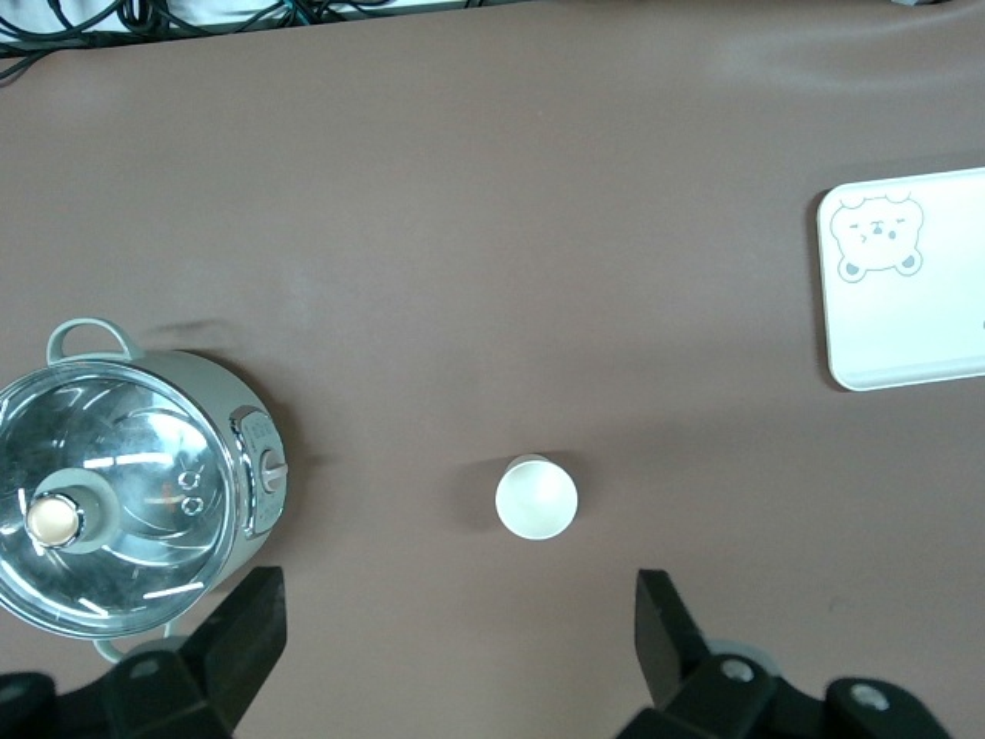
Estimate depth: the cup at (x=534, y=493). Answer in cm.
56.5 cm
How wide is the cup at (x=534, y=493) where the fingers would close on it? Answer in cm.
7.7 cm
